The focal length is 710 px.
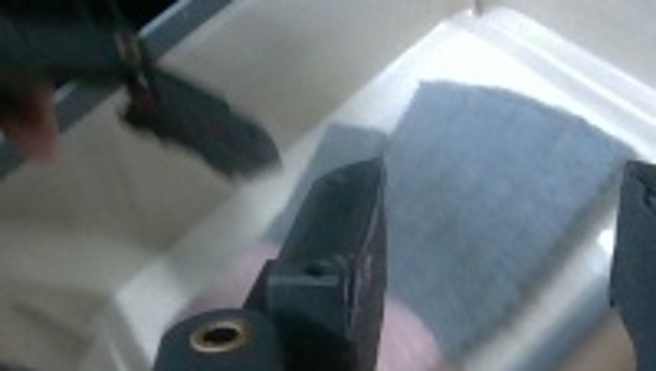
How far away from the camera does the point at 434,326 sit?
0.769 ft

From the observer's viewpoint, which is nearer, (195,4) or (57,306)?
(195,4)

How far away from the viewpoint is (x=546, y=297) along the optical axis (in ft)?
0.766

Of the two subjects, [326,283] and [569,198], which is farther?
[569,198]

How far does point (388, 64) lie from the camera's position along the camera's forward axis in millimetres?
334

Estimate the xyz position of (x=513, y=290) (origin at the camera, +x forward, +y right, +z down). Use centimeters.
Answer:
(23.2, 6.2, 3.5)

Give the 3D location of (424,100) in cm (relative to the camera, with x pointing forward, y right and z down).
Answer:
(28.9, 4.0, -3.5)

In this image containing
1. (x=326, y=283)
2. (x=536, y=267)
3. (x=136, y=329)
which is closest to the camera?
(x=326, y=283)

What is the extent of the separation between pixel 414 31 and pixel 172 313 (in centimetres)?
16.5

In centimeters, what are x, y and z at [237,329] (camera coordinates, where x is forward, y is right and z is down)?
(7.3, -0.9, 1.5)

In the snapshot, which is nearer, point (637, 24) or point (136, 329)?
point (637, 24)

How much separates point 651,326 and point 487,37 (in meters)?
0.254

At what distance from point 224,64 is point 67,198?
0.078 m

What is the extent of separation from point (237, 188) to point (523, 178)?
132mm

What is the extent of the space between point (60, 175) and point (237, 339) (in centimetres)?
22.3

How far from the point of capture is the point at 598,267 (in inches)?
9.24

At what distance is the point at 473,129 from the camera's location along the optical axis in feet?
0.878

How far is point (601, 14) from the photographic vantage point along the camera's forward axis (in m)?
0.269

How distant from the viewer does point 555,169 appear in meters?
0.242

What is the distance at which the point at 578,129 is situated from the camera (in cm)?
24.4

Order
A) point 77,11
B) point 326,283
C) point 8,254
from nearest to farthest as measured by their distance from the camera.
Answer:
point 326,283 < point 77,11 < point 8,254

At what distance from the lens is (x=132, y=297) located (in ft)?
1.029

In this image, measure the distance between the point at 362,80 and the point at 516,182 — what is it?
4.28 inches
